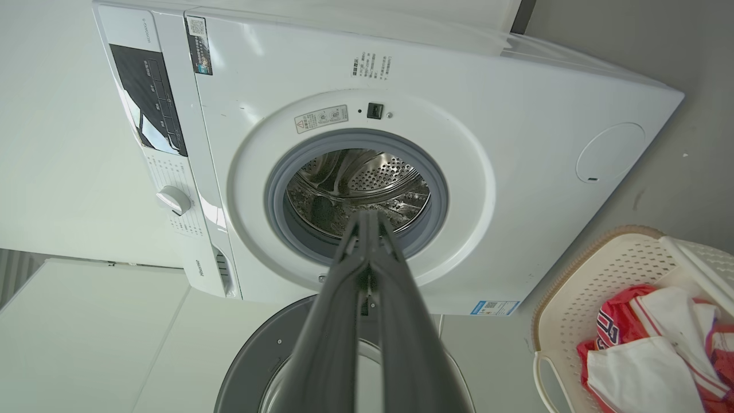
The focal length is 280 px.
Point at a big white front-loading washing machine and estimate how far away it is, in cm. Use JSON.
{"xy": [317, 112], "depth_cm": 41.0}
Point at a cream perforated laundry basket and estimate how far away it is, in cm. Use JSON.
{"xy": [633, 257], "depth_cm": 40.0}
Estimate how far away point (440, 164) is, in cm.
47.1
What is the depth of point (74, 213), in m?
1.211
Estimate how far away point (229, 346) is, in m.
1.128
